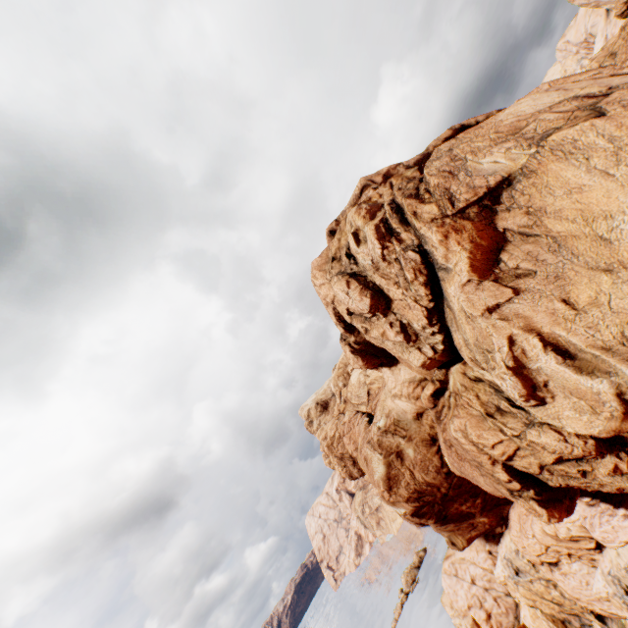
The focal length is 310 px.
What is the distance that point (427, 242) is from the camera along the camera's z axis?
58.4ft

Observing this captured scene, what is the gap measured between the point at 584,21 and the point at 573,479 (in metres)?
112

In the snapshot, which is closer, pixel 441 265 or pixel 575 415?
pixel 575 415

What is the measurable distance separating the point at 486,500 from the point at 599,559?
8.27m

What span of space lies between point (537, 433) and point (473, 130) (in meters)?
19.3

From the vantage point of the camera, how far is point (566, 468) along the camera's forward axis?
14.9 meters

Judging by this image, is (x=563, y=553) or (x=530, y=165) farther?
(x=563, y=553)

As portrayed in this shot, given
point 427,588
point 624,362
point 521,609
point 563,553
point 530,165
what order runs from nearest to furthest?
point 624,362
point 530,165
point 563,553
point 521,609
point 427,588

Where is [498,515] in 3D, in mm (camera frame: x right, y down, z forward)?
(17212, 18764, 29219)

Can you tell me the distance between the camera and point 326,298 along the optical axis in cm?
2519

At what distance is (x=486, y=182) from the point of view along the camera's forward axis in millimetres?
17531

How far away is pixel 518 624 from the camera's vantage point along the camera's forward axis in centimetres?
3262

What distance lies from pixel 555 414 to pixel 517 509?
1920cm

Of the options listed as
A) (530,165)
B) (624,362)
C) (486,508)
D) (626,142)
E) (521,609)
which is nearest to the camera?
(624,362)

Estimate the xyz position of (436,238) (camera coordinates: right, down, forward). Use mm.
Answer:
(6614, -4064, 17000)

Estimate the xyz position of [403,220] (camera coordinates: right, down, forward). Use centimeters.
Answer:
(557, -581, 1947)

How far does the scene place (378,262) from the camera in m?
19.8

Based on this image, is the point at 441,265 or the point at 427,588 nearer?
the point at 441,265

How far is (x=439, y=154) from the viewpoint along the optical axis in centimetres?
2136

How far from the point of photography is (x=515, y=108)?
20.2 metres

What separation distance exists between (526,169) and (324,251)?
14.9 meters

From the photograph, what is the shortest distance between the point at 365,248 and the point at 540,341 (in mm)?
10865

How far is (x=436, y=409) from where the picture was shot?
22.1 m
